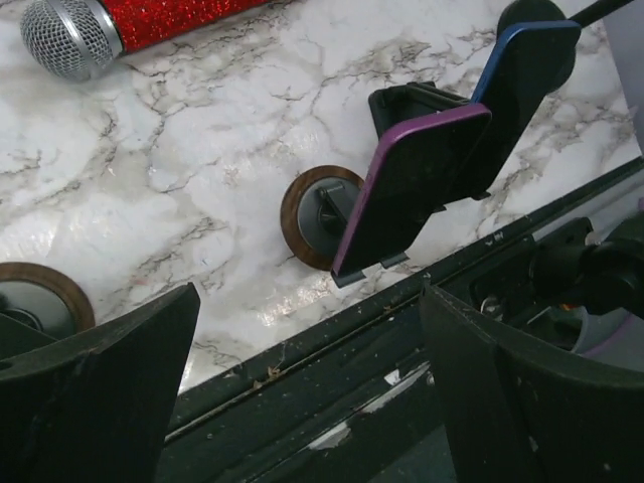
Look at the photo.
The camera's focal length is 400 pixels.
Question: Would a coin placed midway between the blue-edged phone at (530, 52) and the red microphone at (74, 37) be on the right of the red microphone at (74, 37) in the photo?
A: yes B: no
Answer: A

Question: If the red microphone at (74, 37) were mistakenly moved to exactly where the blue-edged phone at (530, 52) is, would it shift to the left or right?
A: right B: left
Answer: A

